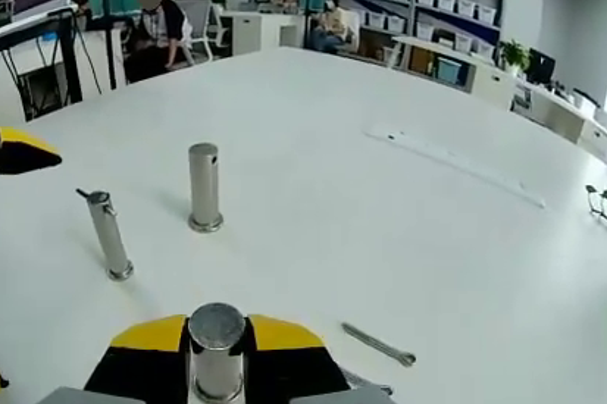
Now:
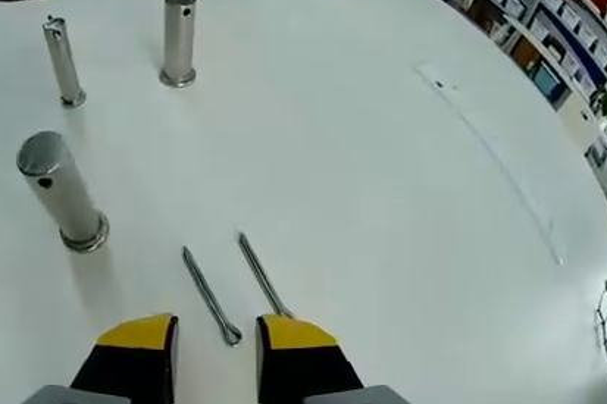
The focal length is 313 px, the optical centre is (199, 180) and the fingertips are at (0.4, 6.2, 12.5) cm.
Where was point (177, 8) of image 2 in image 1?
[202, 157]
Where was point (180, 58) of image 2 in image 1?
[209, 203]
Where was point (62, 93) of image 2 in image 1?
[111, 267]
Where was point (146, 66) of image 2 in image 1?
[171, 219]
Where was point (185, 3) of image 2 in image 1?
[210, 152]
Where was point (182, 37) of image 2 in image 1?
[210, 183]
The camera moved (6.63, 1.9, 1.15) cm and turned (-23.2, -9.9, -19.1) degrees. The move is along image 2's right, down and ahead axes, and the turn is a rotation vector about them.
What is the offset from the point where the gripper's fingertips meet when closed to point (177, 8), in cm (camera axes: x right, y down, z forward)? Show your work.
In image 1: (202, 157)
Lens distortion: large, but it mostly cancels out here
With the camera's turn undone = (202, 157) rotated by (23.2, 9.9, 19.1) degrees = (292, 31)
Shift in x = 292 - 177 = 115 px
Pixels from centre = 292 - 199 = 93 px
Depth = (focal length * move right - pixels from centre * move ahead) / shift = (313 * 6.63 - 93 * 1.15) / 115 = (2075.19 - 106.95) / 115 = 1968.24 / 115 = 17.1 cm
Right of the camera: about -1.4 cm
Down from the camera: about -10.6 cm
Offset = (right, down, depth) - fingertips = (-1.4, -10.6, 17.1) - (0.4, 6.2, 12.5) = (-1.8, -16.8, 4.6) cm
Would the fingertips close on that exact spot? no
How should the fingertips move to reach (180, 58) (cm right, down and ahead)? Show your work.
In image 1: (209, 203)
Lens distortion: small
With the camera's turn undone = (209, 203) rotated by (23.2, 9.9, 19.1) degrees = (279, 85)
Shift in x = 279 - 180 = 99 px
Pixels from centre = 279 - 199 = 80 px
Depth = (focal length * move right - pixels from centre * move ahead) / shift = (313 * 6.63 - 80 * 1.15) / 99 = (2075.19 - 92) / 99 = 1983.19 / 99 = 20.0 cm
Right of the camera: about -1.3 cm
Down from the camera: about -8.3 cm
Offset = (right, down, depth) - fingertips = (-1.3, -8.3, 20.0) - (0.4, 6.2, 12.5) = (-1.7, -14.5, 7.5) cm
Would the fingertips close on that exact spot? no
